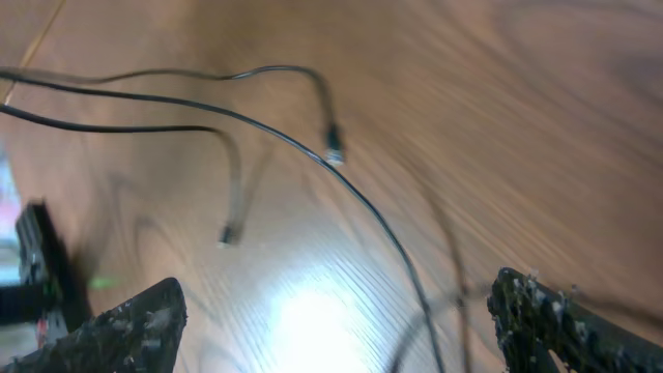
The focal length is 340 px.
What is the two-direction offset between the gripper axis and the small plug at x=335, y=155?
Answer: 0.5 cm right / 4.6 cm down
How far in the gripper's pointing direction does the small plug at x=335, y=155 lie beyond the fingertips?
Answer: 25.8 cm
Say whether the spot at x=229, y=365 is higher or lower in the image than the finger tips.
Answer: lower
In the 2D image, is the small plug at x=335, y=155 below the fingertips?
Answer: no
